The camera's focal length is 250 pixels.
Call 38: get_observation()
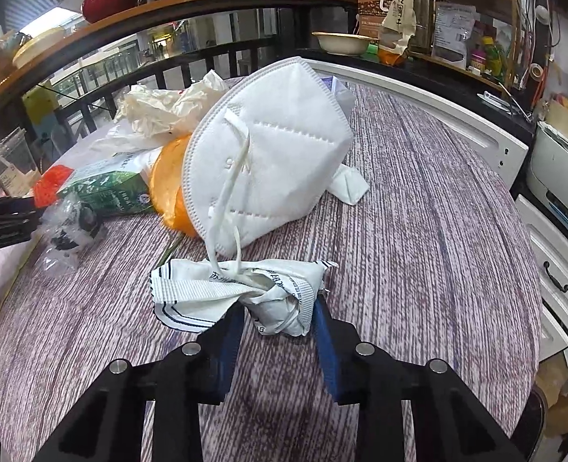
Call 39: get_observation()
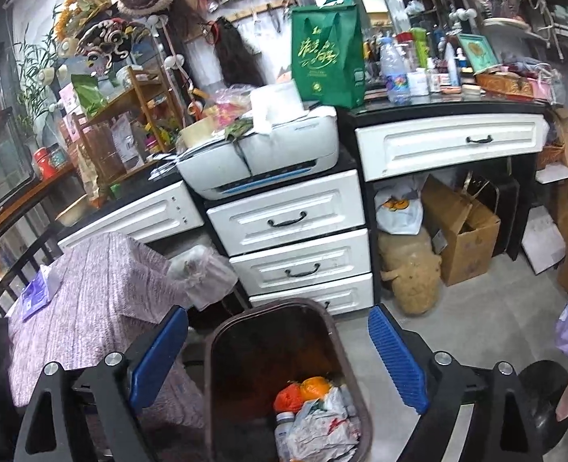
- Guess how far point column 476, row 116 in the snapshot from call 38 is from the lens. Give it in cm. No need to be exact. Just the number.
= 38
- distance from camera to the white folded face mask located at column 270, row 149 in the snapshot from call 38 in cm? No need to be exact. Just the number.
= 13
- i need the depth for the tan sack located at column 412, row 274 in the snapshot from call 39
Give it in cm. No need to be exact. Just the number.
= 78
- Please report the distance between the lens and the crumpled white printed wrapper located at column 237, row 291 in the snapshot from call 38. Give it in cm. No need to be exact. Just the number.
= 11
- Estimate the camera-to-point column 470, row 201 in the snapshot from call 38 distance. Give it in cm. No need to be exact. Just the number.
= 20
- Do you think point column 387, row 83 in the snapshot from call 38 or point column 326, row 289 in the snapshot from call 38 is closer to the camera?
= point column 326, row 289 in the snapshot from call 38
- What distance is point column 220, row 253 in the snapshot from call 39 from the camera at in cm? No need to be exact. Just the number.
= 79
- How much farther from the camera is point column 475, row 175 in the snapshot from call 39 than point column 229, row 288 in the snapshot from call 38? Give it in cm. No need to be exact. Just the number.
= 74
